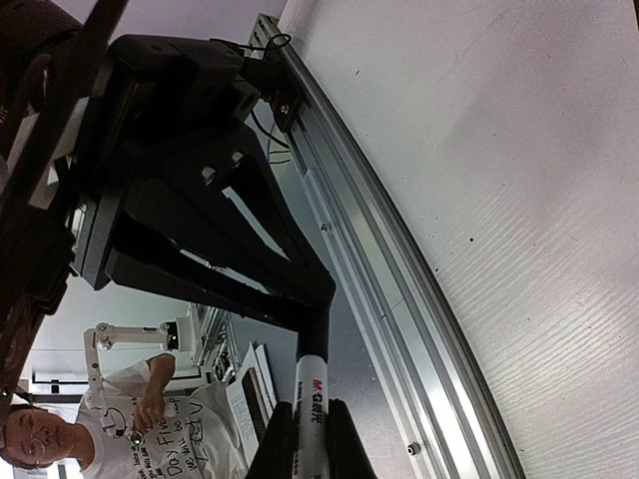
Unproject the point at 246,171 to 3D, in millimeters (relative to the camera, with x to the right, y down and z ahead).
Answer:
(-26, -28, 133)

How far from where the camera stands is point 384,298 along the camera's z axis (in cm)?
30.2

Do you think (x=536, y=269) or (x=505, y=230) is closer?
(x=536, y=269)

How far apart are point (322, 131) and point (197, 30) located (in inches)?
15.51

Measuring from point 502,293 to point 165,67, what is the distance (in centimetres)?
22.9

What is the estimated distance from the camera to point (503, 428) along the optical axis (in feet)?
0.638

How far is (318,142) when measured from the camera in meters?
0.408

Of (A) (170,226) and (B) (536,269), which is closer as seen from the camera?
(A) (170,226)

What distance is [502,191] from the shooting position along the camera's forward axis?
0.209 meters

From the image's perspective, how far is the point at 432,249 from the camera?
267 mm

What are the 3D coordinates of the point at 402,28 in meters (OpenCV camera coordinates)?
(0.090, -0.210, 0.286)

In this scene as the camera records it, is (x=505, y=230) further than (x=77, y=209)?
Yes

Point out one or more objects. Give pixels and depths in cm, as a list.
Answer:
- person (40, 439): 59.1 cm
- white barrel (311, 394): 9.4 cm
- aluminium rail (399, 329): 28.2 cm

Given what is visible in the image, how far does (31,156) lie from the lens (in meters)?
0.053

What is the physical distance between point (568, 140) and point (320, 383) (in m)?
0.197

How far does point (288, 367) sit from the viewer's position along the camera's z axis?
0.482m

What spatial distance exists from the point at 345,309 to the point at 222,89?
0.281 m

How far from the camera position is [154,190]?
0.293 ft
